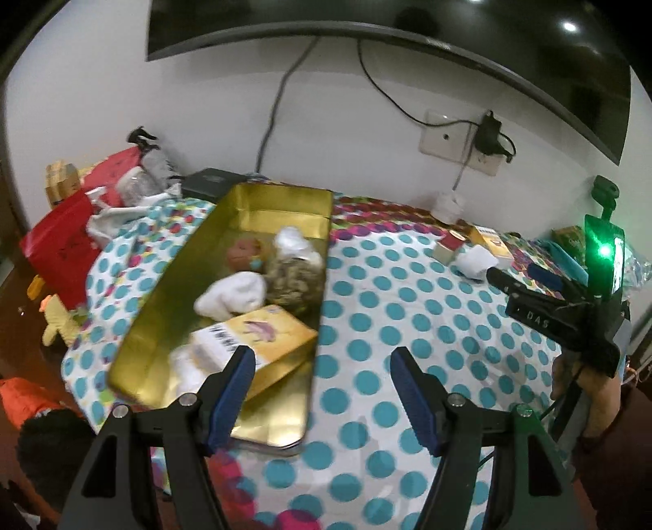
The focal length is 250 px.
Find a white wad. Give the pixel, then the depth in centimetres.
(291, 240), 28.4 cm
Give the pixel coordinates of a spray bottle.
(150, 159)
I'd like the distance from the camera to the brown ball. (in centimetres)
22.2 cm
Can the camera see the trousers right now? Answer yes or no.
no
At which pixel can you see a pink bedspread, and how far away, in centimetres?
not in frame
Give a pixel on the polka-dot cloth, and its distance along the optical axis in centimetres.
(407, 326), 25.7 cm
